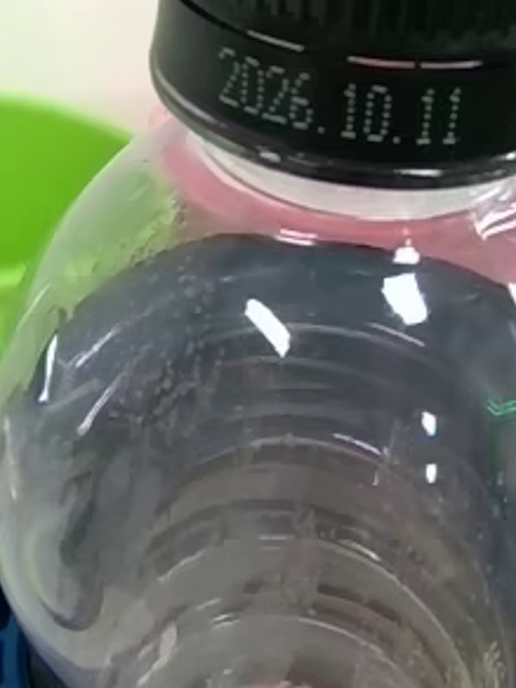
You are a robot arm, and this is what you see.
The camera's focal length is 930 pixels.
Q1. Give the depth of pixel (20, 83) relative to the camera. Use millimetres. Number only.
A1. 359

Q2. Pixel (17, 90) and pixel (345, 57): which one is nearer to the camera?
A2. pixel (345, 57)

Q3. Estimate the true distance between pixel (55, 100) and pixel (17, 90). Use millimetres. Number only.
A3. 15

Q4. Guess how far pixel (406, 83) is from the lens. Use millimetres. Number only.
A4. 63

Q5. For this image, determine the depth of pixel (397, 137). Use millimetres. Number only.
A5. 66

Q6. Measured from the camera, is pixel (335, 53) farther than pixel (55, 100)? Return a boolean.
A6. False

